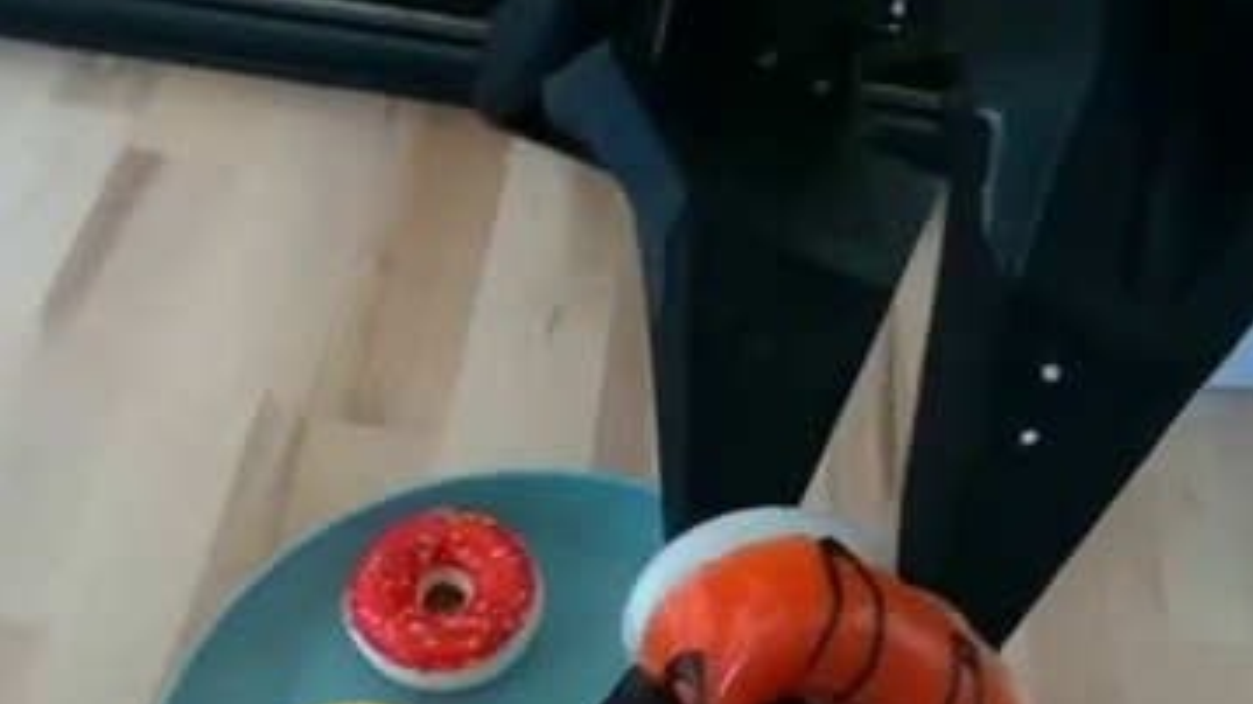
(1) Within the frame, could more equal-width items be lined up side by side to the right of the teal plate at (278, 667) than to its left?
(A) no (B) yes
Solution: B
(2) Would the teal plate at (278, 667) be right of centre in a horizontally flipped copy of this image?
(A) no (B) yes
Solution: B
